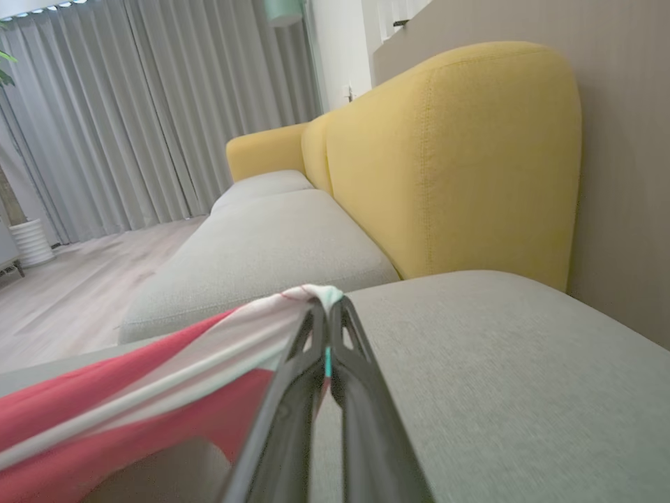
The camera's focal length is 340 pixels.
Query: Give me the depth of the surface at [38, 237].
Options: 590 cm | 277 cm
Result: 277 cm
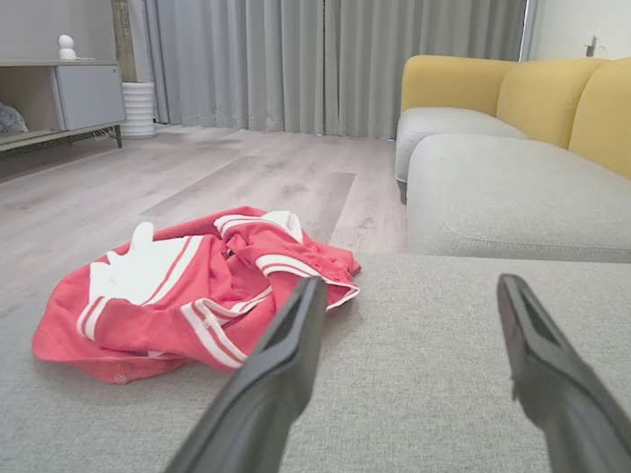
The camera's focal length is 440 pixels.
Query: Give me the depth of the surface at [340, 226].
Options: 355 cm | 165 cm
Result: 165 cm
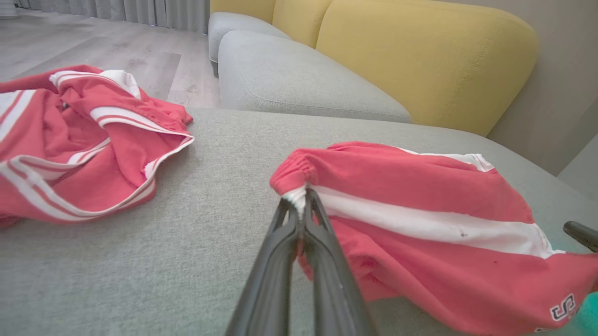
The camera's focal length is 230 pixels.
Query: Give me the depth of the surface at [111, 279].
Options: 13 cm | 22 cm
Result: 13 cm
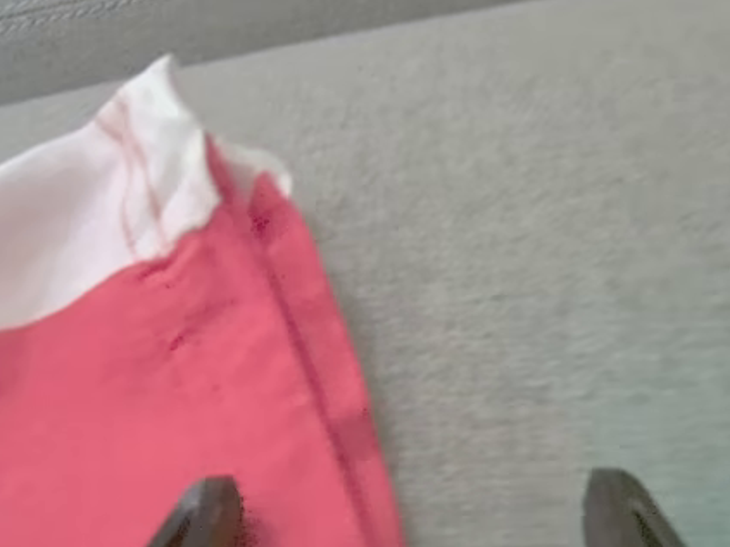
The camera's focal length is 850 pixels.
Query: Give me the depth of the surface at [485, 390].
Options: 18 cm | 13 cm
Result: 13 cm
